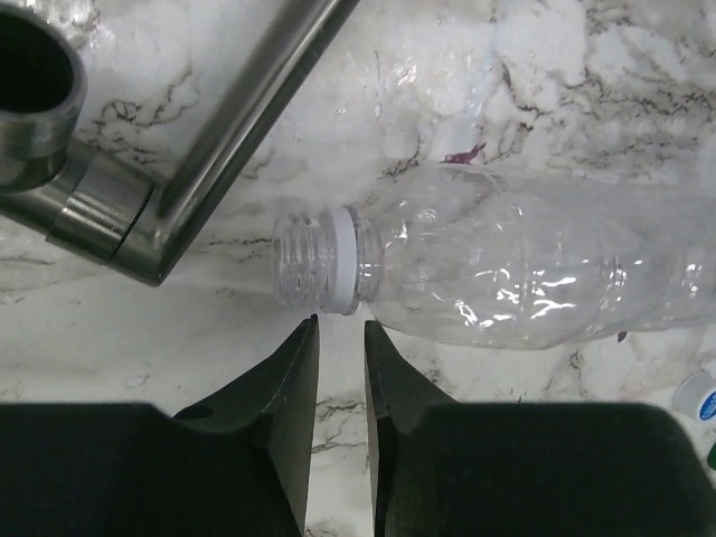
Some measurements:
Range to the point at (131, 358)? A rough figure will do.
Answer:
15 cm
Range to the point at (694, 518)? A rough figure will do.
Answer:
3 cm
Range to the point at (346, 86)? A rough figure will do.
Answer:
14 cm
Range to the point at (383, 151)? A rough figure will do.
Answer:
15 cm
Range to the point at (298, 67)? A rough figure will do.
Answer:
11 cm
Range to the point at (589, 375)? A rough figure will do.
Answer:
25 cm
